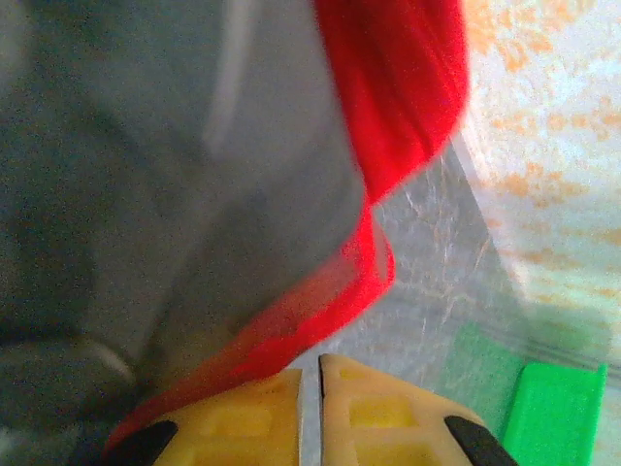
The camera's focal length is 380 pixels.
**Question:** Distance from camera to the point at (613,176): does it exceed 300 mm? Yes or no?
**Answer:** No.

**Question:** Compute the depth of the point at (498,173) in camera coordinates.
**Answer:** 266 mm.

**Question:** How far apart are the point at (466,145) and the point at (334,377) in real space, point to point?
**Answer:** 210 mm.

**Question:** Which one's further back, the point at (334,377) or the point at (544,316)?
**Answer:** The point at (544,316).

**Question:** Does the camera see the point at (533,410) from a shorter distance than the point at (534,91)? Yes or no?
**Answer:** No.

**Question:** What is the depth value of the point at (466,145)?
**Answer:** 244 mm.

